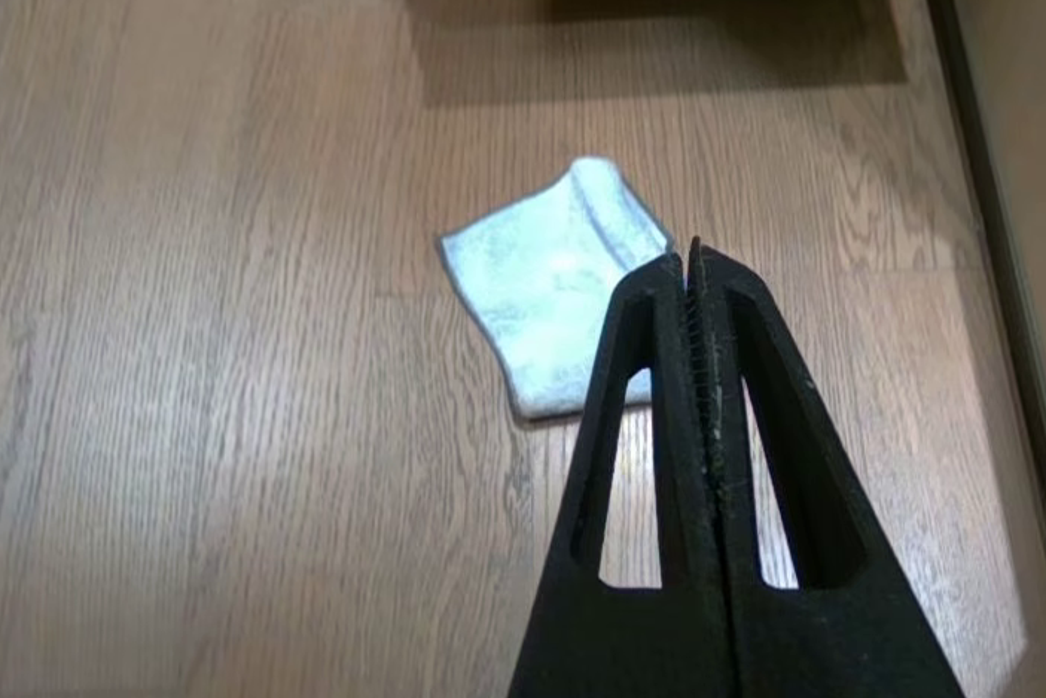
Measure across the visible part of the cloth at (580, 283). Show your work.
Real size ≈ 16.2 cm
Edge pixels: (488, 337), (666, 234)
Size in the image = √((666 - 488)² + (337 - 234)²) = 206 px
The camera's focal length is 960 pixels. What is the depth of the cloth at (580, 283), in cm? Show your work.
Distance = focal length × real size / size in the image = 960 × 16.2 / 206 = 75.5 cm
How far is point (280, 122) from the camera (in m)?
0.851
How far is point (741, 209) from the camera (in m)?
0.804
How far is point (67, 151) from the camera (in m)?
0.845
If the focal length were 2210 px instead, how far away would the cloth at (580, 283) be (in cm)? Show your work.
Distance = focal length × real size / size in the image = 2210 × 16.2 / 206 = 173.8 cm
